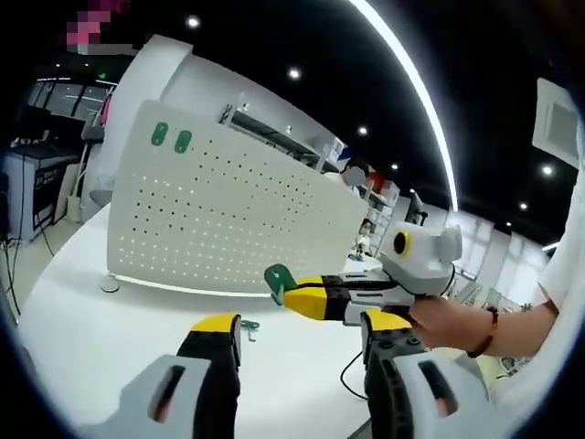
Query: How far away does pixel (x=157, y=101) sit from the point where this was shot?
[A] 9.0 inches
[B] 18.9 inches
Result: [A] 9.0 inches
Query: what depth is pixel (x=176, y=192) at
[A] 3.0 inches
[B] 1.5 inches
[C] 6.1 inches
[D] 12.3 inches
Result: [D] 12.3 inches
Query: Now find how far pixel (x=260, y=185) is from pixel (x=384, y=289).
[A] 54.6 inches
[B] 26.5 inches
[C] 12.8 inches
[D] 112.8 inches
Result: [C] 12.8 inches
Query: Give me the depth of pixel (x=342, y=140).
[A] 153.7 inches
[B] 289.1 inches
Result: [A] 153.7 inches
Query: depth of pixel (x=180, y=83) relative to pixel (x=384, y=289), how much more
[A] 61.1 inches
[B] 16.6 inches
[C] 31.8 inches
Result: [A] 61.1 inches
